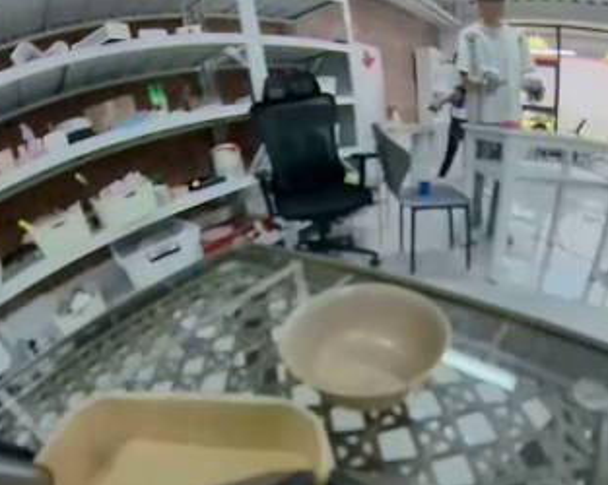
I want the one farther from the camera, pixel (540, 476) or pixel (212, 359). pixel (212, 359)
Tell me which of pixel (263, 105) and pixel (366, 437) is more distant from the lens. pixel (263, 105)
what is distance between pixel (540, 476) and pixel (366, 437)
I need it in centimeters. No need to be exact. 12
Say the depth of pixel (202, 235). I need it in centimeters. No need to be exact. 196
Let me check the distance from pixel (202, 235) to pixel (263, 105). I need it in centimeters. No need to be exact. 90
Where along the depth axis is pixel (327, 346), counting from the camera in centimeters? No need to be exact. 23
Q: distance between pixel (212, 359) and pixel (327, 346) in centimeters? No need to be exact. 13
